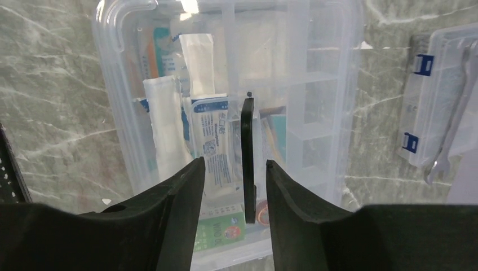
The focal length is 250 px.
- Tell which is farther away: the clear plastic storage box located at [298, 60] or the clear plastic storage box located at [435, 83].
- The clear plastic storage box located at [435, 83]
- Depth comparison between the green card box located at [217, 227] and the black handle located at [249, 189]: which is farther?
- The green card box
